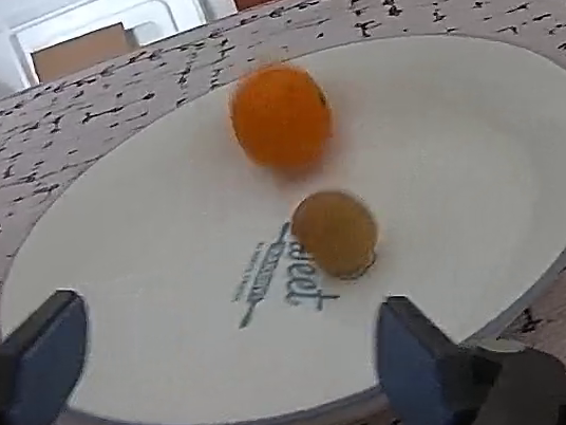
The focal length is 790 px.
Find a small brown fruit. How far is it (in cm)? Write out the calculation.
Pixel: (334, 234)
Opposite edges: (304, 198), (371, 266)
Size in pixels = √((371 - 304)² + (266 - 198)²) = 95 px
Real size ≈ 3.2 cm
Depth = focal length × real size / size in pixels = 790 × 3.2 / 95 = 26.6 cm
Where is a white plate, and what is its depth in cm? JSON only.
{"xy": [523, 121], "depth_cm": 25.8}
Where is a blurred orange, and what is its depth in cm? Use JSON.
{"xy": [282, 114], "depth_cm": 30.4}
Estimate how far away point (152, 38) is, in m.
1.867
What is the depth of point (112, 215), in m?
0.313
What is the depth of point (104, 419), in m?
0.185
